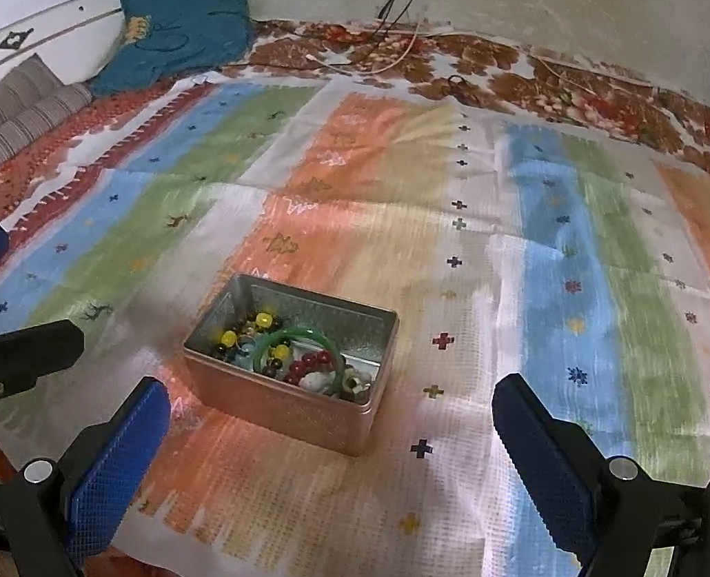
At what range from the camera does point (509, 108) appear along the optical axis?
0.795 meters

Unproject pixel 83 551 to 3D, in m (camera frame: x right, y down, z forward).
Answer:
(-0.053, 0.053, 0.059)

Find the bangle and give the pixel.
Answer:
[298,331]

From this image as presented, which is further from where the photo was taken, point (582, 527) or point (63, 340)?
point (63, 340)

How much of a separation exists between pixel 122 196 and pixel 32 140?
0.391 metres

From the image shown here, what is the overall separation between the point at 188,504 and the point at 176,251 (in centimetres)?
28.4

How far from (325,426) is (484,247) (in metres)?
0.282

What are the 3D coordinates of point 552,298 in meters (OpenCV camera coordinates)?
(0.213, 0.012, 0.423)

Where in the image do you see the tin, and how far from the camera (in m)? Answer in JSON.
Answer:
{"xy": [269, 411], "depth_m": 0.291}

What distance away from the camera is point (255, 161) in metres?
0.589

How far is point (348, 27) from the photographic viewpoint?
1023mm

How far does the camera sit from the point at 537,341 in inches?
15.10

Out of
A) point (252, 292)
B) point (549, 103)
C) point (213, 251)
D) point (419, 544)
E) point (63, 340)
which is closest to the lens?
point (63, 340)

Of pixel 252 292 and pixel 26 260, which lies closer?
pixel 252 292

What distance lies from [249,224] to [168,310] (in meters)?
0.156

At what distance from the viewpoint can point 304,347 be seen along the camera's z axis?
1.210 ft

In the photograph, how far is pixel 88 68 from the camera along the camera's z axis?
0.907 m

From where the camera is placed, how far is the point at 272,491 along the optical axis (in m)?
0.268

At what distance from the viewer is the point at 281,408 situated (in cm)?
28.3
